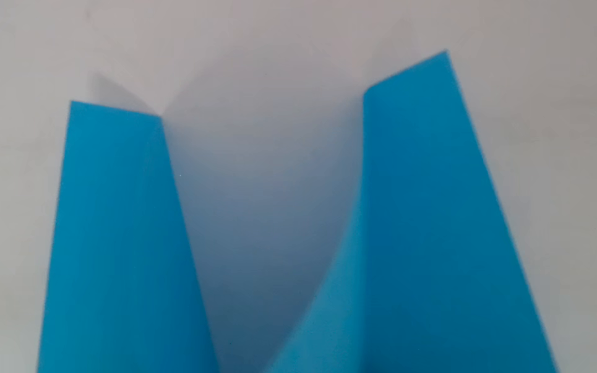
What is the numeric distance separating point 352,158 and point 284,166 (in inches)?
0.62

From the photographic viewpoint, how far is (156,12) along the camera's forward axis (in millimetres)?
93

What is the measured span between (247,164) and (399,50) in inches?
1.67

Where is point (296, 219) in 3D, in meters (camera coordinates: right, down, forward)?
(-0.001, 0.007, 0.100)

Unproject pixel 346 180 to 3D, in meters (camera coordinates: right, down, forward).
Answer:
(0.010, -0.002, 0.099)

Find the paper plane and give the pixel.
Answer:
[438, 238]

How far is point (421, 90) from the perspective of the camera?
9.6 cm

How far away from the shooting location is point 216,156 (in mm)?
98

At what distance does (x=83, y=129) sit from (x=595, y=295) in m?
0.125

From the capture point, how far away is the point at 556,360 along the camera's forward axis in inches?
4.15

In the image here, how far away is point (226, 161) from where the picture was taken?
0.321 ft

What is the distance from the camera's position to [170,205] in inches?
3.83

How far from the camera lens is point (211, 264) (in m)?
0.101

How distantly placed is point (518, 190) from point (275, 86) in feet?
0.196

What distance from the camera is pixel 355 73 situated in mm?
96
